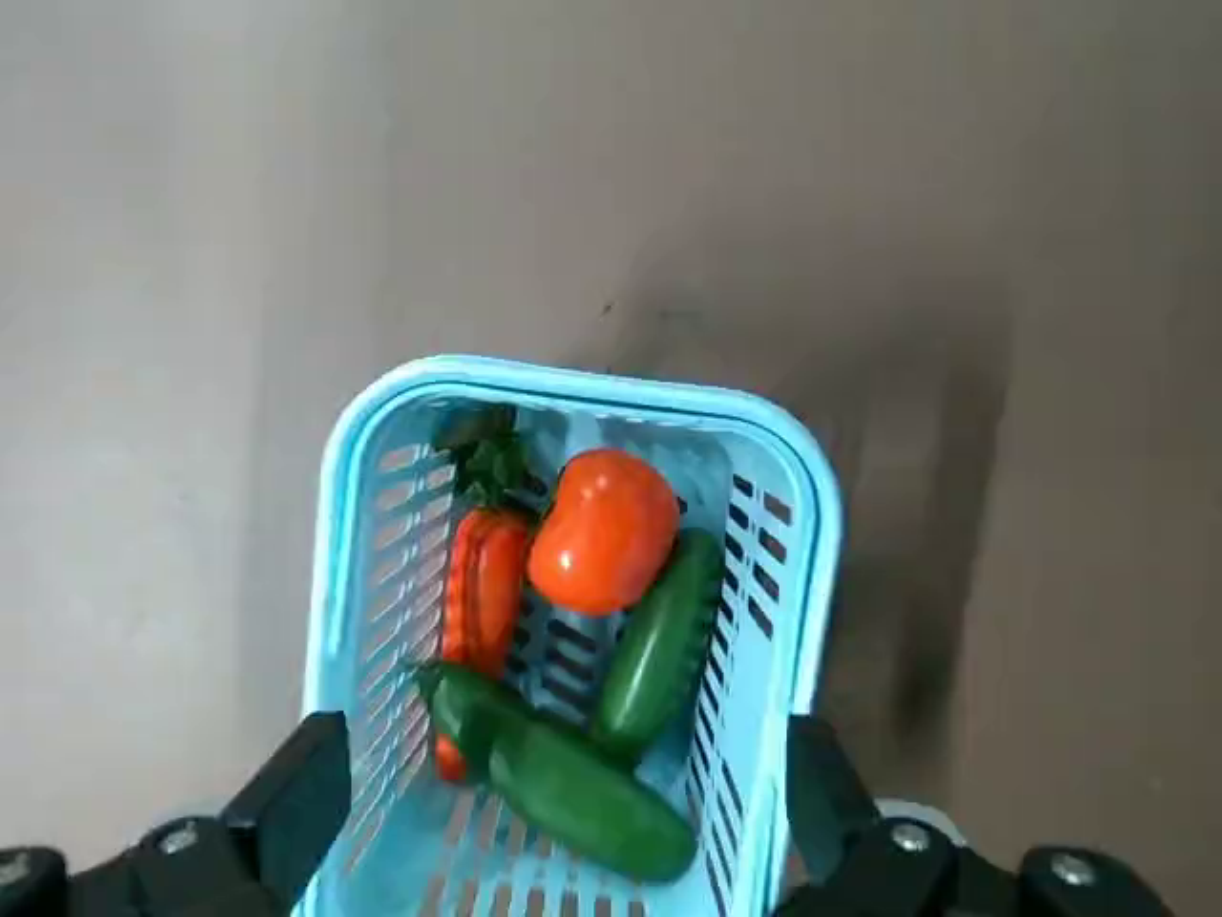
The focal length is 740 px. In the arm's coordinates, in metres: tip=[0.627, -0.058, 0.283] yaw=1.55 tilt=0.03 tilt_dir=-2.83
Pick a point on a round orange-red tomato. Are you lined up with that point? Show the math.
Round orange-red tomato: pixel (602, 533)
Where the gripper would land: (600, 536)
Gap right in the picture ≈ 0.001 m
Gap up in the picture ≈ 0.001 m
Picture right, in the arm's axes = (cos(yaw), sin(yaw)) = (cos(1.55), sin(1.55)) = (0.021, 1.000)
Picture up, in the arm's axes = (-sin(yaw), cos(yaw)) = (-1.000, 0.021)
Move = gap right * picture right + gap up * picture up = 0.001 * (0.021, 1.000) + 0.001 * (-1.000, 0.021) = (-0.001, 0.001) m
Goal = tip + move = (0.627, -0.058) + (-0.001, 0.001) = (0.626, -0.057) m
Length of the move = sqrt((-0.001)^2 + 0.001^2) = 0.001 m
Lined up (within 0.02 m)? 0.001 < 0.02, so yes
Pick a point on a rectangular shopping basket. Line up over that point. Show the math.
Rectangular shopping basket: pixel (571, 383)
Where the gripper would land: (600, 536)
Gap right in the picture ≈ -0.007 m
Gap up in the picture ≈ 0.072 m
Picture right, in the arm's axes = (cos(yaw), sin(yaw)) = (cos(1.55), sin(1.55)) = (0.021, 1.000)
Picture up, in the arm's axes = (-sin(yaw), cos(yaw)) = (-1.000, 0.021)
Move = gap right * picture right + gap up * picture up = -0.007 * (0.021, 1.000) + 0.072 * (-1.000, 0.021) = (-0.072, -0.005) m
Goal = tip + move = (0.627, -0.058) + (-0.072, -0.005) = (0.555, -0.063) m
Length of the move = sqrt((-0.072)^2 + (-0.005)^2) = 0.072 m
Lined up before the move (within 0.02 m)? 0.072 >= 0.02, so no
